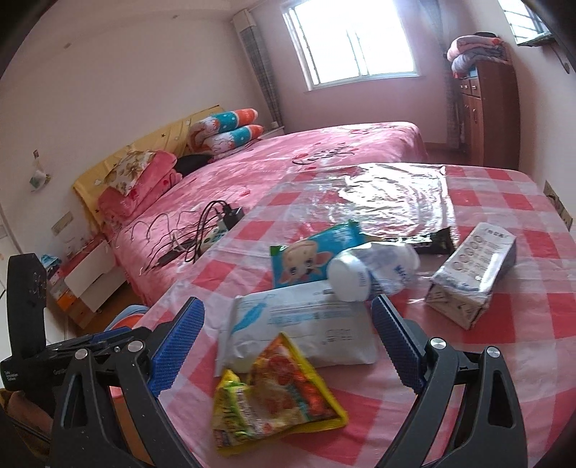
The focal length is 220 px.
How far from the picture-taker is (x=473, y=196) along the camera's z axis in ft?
0.855

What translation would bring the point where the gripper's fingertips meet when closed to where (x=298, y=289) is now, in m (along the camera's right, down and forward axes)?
(0.007, 0.013, 0.078)

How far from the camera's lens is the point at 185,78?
186.7cm

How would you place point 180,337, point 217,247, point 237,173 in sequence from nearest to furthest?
point 180,337, point 217,247, point 237,173

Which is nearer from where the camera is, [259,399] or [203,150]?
[259,399]

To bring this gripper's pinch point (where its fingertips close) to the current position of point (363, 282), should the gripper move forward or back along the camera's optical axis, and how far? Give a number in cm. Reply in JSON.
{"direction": "forward", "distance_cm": 3.8}

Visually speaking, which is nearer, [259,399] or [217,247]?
[259,399]

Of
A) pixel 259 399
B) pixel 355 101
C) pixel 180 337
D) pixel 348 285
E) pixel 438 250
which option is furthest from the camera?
pixel 355 101

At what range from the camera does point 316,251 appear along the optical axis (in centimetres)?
23.3

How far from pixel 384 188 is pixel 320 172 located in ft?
0.617

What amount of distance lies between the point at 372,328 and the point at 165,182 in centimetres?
179.7

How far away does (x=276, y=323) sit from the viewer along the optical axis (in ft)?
0.589

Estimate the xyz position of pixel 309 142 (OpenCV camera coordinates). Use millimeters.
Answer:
(122, -618, 1343)

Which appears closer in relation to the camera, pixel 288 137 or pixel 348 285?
pixel 348 285

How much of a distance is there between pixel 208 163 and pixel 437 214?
6.583ft

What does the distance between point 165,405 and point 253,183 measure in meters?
0.888

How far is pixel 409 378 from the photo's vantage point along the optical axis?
6.1 cm

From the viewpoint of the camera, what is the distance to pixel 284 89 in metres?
2.553

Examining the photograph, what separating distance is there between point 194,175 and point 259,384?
1.794 meters

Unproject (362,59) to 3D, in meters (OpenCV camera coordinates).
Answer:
(0.845, -2.075, 1.863)

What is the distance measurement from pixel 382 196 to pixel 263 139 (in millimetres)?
2175

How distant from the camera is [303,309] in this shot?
18.5 cm

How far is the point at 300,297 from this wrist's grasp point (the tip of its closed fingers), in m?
0.071

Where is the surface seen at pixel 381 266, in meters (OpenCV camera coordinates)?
(0.084, 0.026, 0.191)

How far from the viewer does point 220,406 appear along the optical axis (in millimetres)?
120

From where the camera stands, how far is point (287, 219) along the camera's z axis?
37.6 centimetres

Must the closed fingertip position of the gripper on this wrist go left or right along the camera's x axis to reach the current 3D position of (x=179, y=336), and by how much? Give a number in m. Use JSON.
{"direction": "left", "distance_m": 0.050}
